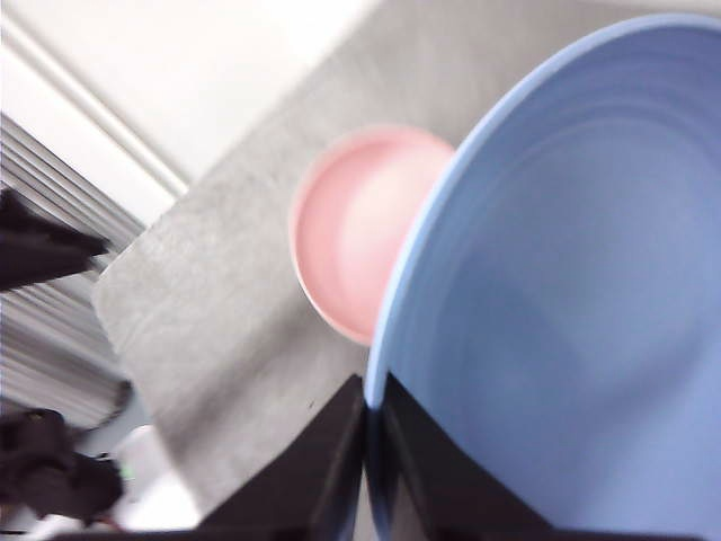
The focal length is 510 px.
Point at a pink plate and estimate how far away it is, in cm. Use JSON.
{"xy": [355, 231], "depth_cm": 50.6}
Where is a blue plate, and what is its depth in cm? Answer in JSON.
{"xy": [563, 327], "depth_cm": 13.3}
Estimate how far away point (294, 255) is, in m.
0.470
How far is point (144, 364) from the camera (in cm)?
66.7
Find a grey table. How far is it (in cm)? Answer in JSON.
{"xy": [224, 304], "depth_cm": 67.0}
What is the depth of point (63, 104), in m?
1.224
